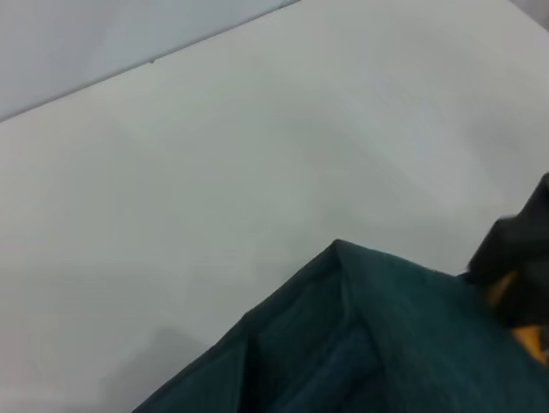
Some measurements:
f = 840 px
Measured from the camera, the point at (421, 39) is 65.7 centimeters away.
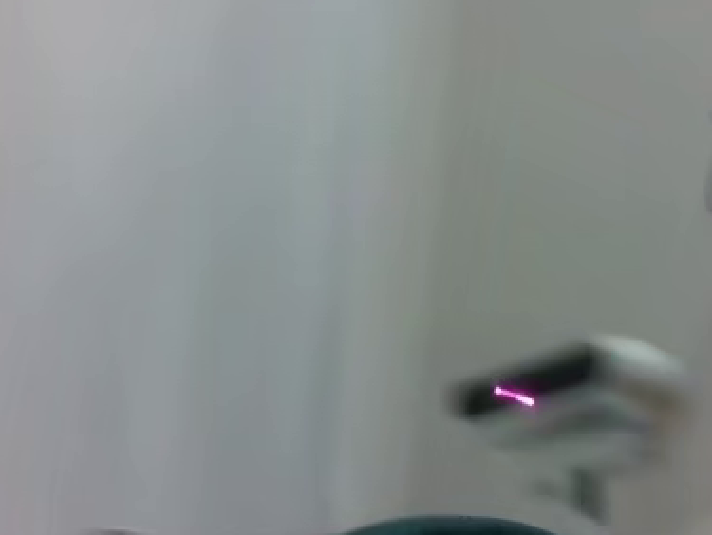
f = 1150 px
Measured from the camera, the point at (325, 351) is 113.9 centimeters away.
